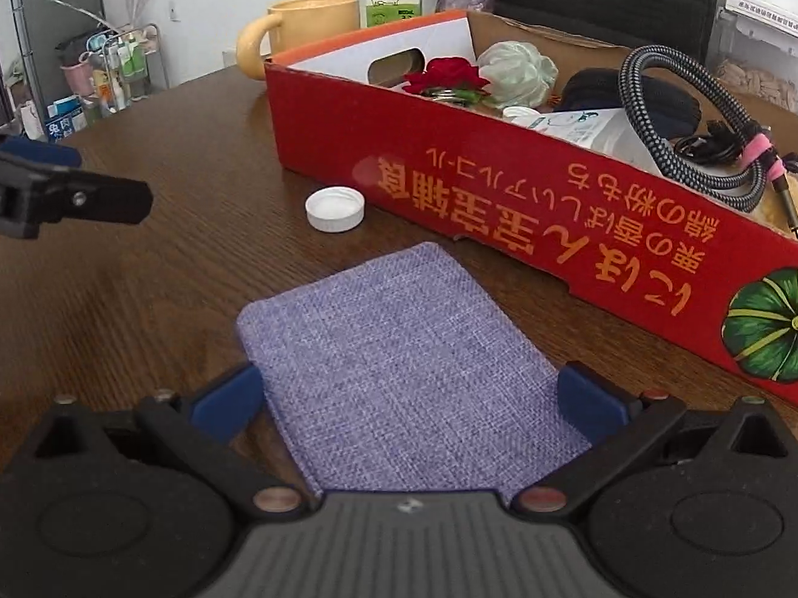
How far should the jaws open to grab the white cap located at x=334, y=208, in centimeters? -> 3.1
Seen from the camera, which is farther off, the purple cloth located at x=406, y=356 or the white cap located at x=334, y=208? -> white cap
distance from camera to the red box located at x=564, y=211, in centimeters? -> 16.7
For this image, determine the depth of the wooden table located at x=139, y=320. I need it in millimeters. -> 176
